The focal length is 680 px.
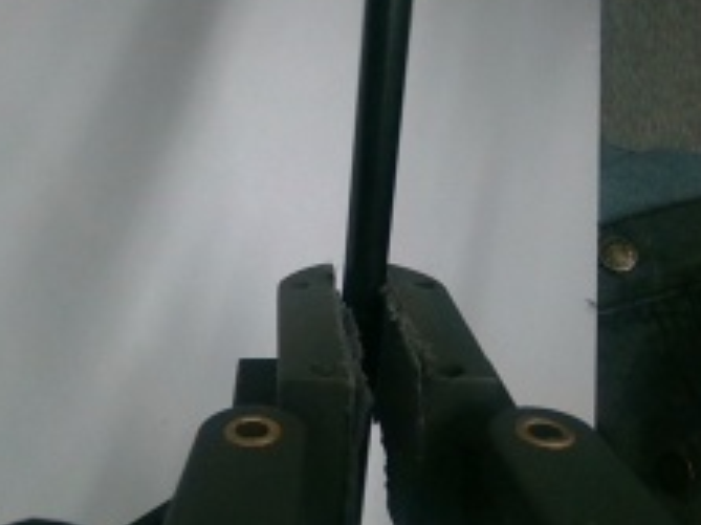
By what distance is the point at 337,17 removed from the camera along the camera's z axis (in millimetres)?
218

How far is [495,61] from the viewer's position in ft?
0.728

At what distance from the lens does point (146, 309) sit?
0.165m

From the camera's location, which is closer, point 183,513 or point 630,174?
point 183,513

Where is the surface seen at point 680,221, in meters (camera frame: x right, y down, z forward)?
(0.143, -0.018, 0.309)

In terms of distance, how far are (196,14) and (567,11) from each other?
0.407ft

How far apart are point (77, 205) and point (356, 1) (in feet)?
0.365

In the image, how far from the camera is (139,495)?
0.147 meters

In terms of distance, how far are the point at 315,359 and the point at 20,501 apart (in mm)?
97

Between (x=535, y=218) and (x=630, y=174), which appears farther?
(x=630, y=174)

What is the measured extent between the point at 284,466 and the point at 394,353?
0.032 meters

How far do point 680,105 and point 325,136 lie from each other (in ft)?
3.232

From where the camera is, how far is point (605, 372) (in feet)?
0.963

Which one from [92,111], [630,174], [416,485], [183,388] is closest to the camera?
[416,485]

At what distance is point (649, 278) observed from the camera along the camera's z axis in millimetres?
299

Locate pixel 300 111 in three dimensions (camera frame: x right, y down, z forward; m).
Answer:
(-0.015, -0.044, 0.199)

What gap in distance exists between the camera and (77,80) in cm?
18.9

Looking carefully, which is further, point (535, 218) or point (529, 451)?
point (535, 218)

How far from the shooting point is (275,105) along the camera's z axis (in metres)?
0.199

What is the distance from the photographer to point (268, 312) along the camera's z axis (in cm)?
17.1

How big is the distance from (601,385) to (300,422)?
247 millimetres

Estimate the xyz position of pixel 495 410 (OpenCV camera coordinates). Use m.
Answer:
(0.016, 0.017, 0.079)

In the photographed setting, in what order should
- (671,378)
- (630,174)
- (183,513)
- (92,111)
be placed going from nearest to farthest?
(183,513) < (92,111) < (671,378) < (630,174)
